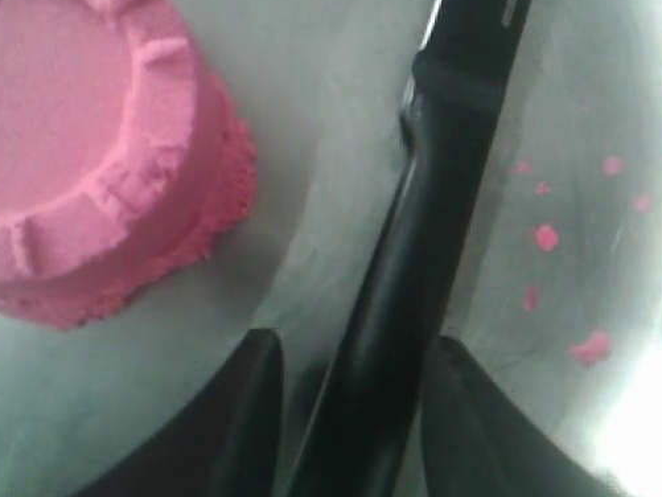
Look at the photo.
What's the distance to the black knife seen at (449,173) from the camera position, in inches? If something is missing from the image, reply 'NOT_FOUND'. 5.1
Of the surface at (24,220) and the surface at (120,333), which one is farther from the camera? surface at (120,333)
